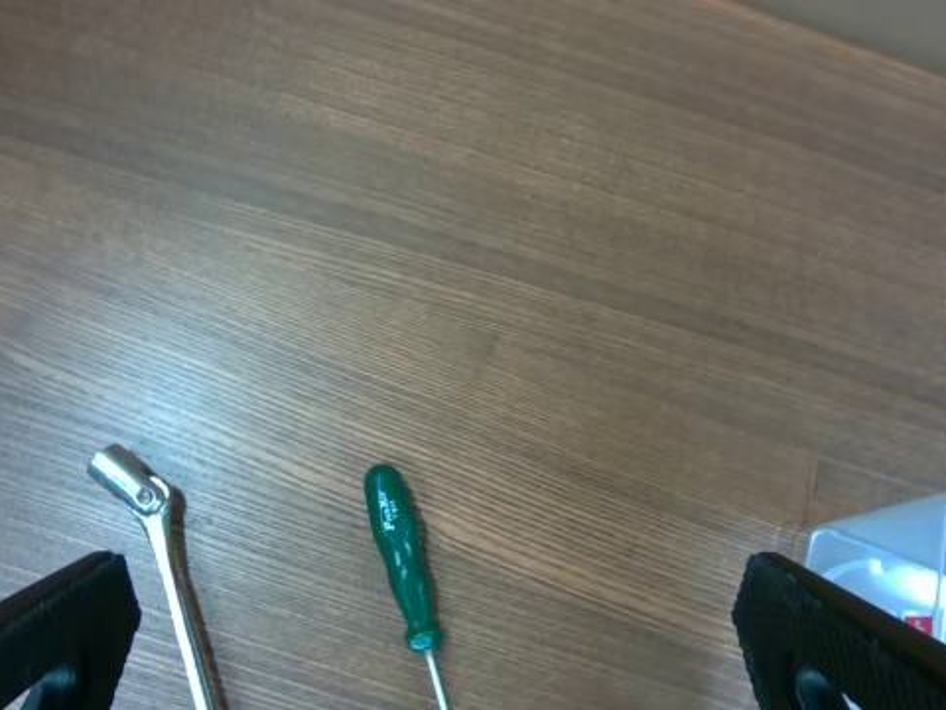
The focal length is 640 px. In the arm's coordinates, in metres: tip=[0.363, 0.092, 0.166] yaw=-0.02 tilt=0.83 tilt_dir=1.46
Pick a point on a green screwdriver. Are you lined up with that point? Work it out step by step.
Green screwdriver: pixel (393, 515)
Going straight down, the gripper lands at: (397, 596)
Error right in the image ≈ -0.003 m
Error up in the image ≈ 0.031 m
Image right, in the arm's axes = (cos(yaw), sin(yaw)) = (cos(-0.02), sin(-0.02)) = (1.000, -0.020)
Image up, in the arm's axes = (-sin(yaw), cos(yaw)) = (0.020, 1.000)
Move = error right × image right + error up × image up = -0.003 × (1.000, -0.020) + 0.031 × (0.020, 1.000) = (-0.002, 0.031) m
New position = tip + move = (0.363, 0.092) + (-0.002, 0.031) = (0.361, 0.123) m
Length of the move = √((-0.002)² + 0.031²) = 0.031 m
Lined up (within 0.02 m)? 0.031 ≥ 0.02, so no
